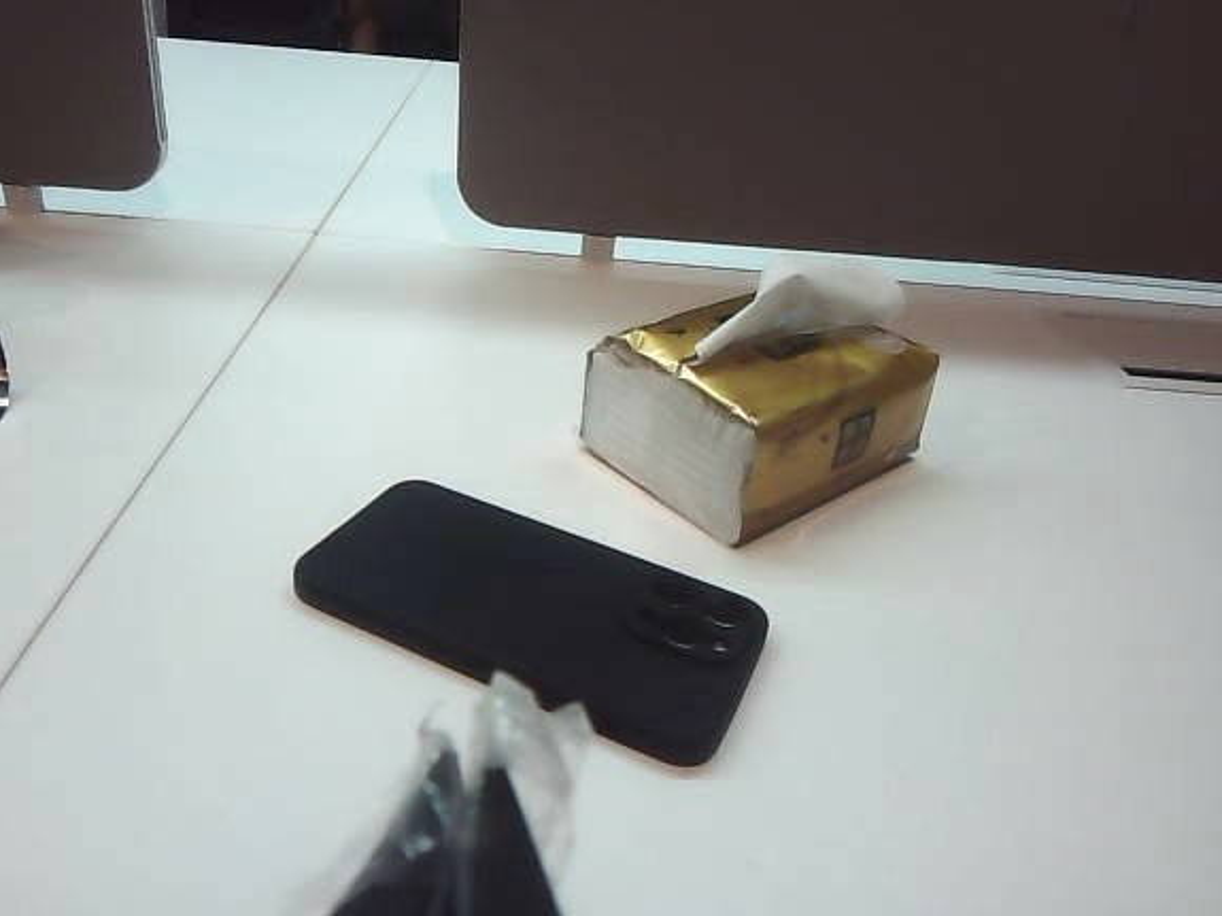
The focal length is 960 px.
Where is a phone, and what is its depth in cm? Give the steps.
Position in the image: (483, 587)
Opposite edges: (342, 527), (740, 694)
Size in pixels = √((740 - 342)² + (694 - 527)²) = 432 px
Real size ≈ 16.0 cm
Depth = focal length · real size / size in pixels = 960 · 16.0 / 432 = 35.6 cm
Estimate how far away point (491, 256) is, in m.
0.682
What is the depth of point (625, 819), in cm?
27.7
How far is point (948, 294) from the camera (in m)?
0.684
